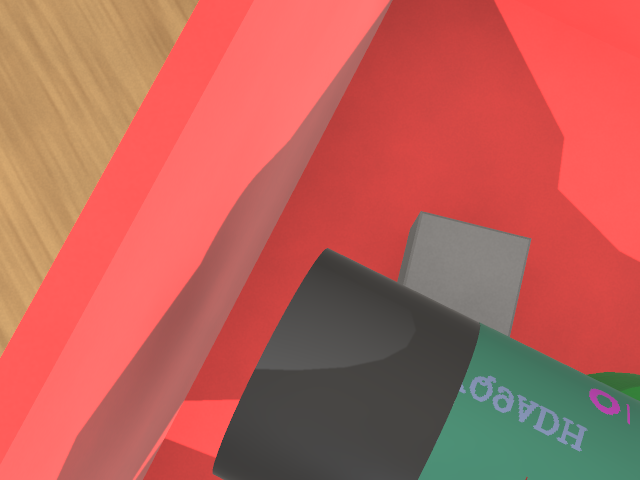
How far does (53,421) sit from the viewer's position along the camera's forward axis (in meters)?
0.154

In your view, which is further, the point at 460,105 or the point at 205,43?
the point at 460,105

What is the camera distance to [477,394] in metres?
0.188

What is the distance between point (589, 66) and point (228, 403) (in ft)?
0.567

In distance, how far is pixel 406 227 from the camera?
311 mm

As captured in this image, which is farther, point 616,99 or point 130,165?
point 616,99

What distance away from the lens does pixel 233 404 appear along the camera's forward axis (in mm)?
302

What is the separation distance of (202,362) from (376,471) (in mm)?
126

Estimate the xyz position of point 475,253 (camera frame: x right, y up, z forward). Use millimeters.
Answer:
(47, -4, 274)

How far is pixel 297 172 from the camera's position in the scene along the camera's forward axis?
30.0 centimetres

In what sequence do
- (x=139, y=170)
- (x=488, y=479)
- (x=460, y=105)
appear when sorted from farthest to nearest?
(x=460, y=105)
(x=488, y=479)
(x=139, y=170)

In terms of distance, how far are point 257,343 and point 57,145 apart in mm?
100

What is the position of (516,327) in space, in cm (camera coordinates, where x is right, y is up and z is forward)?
(6.7, -3.0, 30.6)

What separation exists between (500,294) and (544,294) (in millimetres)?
41

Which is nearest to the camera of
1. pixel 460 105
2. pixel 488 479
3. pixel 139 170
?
pixel 139 170

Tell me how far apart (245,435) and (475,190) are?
0.503 ft

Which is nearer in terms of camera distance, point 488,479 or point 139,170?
point 139,170

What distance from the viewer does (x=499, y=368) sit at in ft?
0.635

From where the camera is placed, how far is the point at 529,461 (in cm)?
18.3

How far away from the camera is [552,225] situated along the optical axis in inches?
12.25

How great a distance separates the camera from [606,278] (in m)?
0.308

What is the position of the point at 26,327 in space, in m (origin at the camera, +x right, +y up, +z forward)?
(-0.045, -0.014, 0.139)

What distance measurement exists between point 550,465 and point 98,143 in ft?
0.660
